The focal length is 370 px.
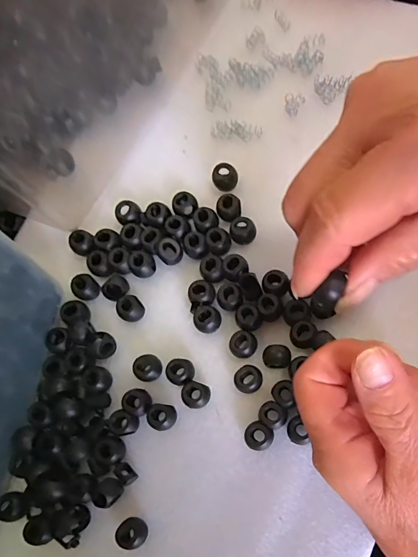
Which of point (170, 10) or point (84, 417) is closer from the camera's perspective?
point (84, 417)

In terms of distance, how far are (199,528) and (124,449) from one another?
7.5 cm

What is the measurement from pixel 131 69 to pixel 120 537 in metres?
0.373

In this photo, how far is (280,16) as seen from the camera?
0.393m

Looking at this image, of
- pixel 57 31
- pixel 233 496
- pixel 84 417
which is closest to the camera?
pixel 233 496

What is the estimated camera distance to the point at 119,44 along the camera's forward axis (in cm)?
40.9

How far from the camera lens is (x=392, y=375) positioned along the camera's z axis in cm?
13.4

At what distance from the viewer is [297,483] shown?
0.677 ft

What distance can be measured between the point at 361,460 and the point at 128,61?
378mm

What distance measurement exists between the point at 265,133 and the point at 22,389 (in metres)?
0.266

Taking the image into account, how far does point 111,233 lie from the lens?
0.327 metres

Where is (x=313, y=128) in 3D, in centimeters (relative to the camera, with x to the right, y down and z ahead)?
(9.0, -11.0, 33.5)

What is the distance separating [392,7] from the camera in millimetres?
373

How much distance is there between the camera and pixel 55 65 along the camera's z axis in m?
0.408

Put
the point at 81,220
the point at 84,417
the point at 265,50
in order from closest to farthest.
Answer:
the point at 84,417 < the point at 81,220 < the point at 265,50

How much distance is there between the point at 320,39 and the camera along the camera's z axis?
0.371 metres

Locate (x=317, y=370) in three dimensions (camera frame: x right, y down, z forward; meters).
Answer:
(0.051, 0.045, 0.164)

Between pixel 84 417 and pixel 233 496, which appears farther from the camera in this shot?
pixel 84 417

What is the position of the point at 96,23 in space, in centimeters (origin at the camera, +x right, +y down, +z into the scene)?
(-8.3, -19.8, 42.8)

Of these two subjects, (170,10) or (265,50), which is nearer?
(265,50)

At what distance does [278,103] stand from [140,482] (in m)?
0.316

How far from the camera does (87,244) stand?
1.094 ft

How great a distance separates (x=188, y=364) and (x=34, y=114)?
0.256 metres
